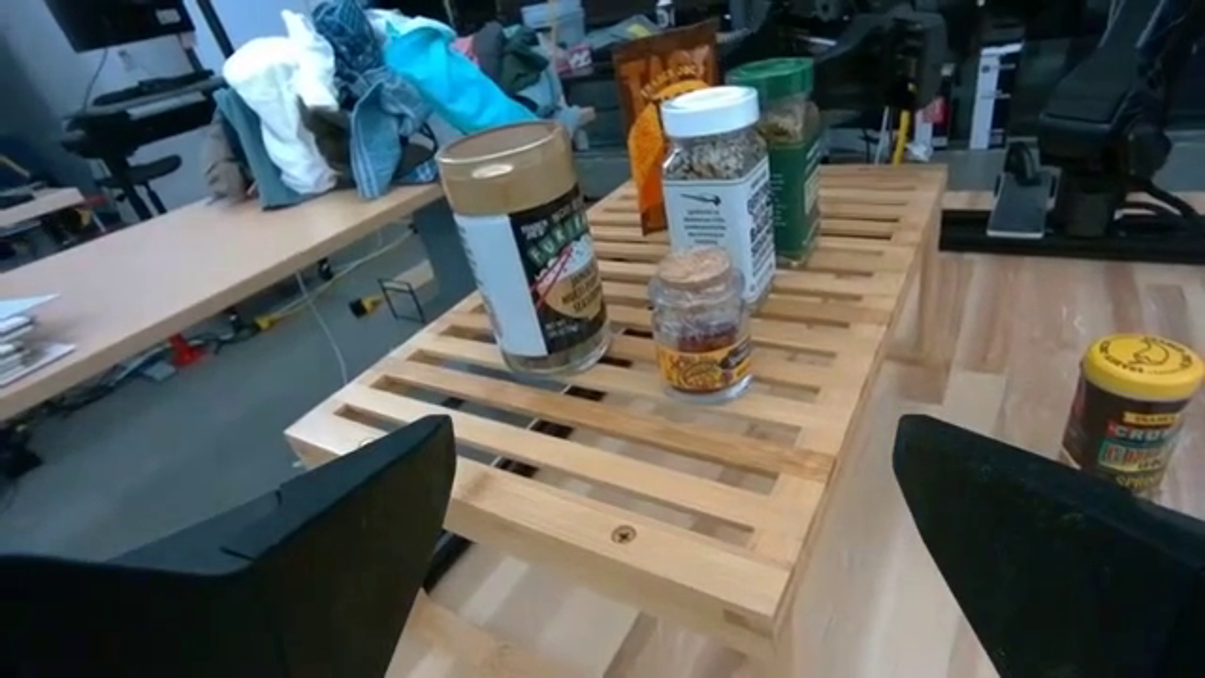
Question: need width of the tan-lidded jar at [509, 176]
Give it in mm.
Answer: 55mm

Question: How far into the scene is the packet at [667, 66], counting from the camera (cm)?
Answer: 39.2cm

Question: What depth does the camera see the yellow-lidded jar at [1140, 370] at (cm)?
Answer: 31.9cm

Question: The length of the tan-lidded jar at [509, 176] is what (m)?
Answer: 0.116m

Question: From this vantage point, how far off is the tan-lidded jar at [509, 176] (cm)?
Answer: 24.7cm

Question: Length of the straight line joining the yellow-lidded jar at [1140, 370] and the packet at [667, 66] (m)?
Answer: 0.319m

